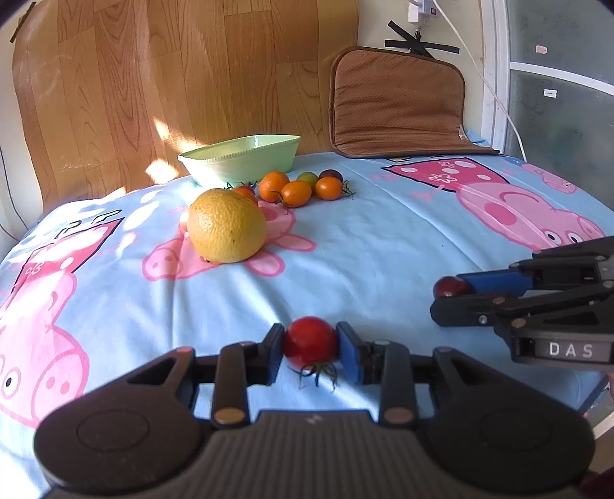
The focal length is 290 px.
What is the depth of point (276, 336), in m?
0.130
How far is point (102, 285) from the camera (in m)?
0.217
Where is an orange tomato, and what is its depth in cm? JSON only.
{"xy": [329, 187], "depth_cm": 31.2}
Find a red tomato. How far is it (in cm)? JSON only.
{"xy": [310, 342], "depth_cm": 14.0}
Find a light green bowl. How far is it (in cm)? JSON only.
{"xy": [244, 160], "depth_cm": 36.6}
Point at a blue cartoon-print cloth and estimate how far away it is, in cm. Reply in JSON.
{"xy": [107, 286], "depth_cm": 21.4}
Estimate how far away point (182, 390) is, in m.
0.070
